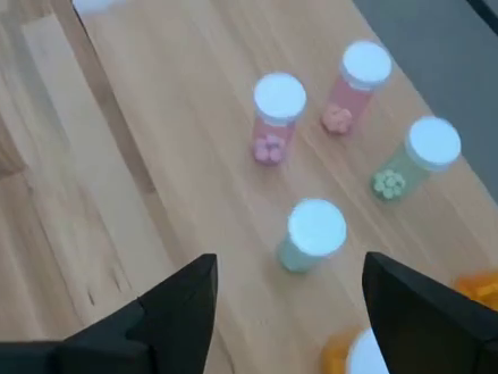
<question>If you kept only the pixel columns with index below width / 2, would the white cap near (432,138) still be visible?</question>
<answer>no</answer>
<question>Would pushing the pink medicine bottle near (279,92) to the right, as seen from the camera, move it toward the white cap near (432,138)?</question>
<answer>yes</answer>
